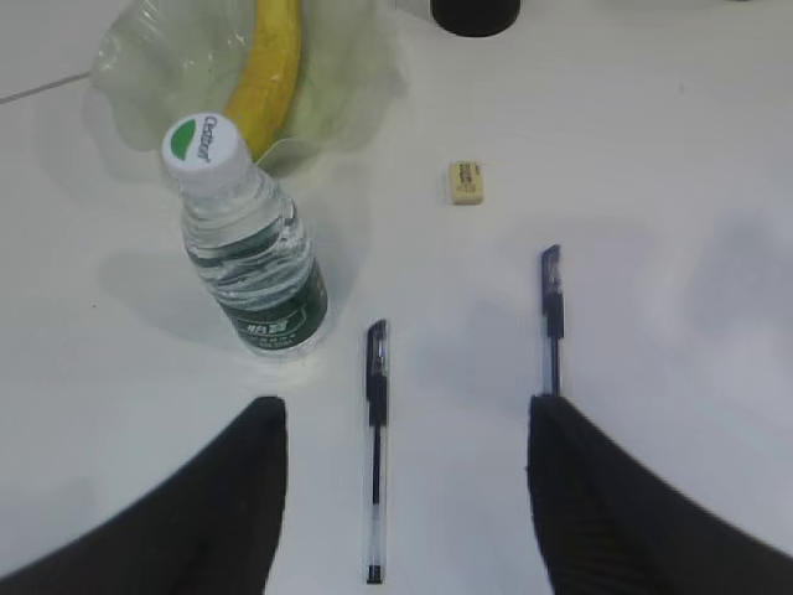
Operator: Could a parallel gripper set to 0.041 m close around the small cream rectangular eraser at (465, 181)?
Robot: Yes
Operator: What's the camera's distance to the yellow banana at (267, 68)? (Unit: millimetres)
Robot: Roughly 464 mm from the viewpoint.
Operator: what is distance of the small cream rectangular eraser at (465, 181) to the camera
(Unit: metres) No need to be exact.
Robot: Approximately 0.44 m.
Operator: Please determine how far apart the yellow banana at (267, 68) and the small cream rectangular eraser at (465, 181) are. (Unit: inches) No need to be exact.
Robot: Looks like 7 in.
